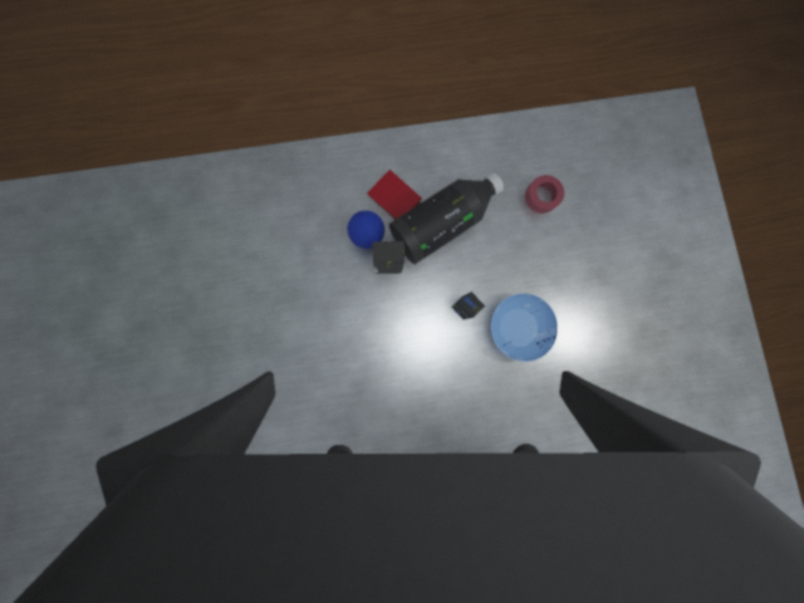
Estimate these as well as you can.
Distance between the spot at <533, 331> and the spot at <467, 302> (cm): 13.3 cm
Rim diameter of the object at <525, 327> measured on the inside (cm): 9.6 cm
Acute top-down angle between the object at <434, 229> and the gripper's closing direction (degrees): 34°
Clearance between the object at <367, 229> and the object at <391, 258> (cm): 0.8 cm
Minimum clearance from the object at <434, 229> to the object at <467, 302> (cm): 7.5 cm
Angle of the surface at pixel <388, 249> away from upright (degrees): 90°
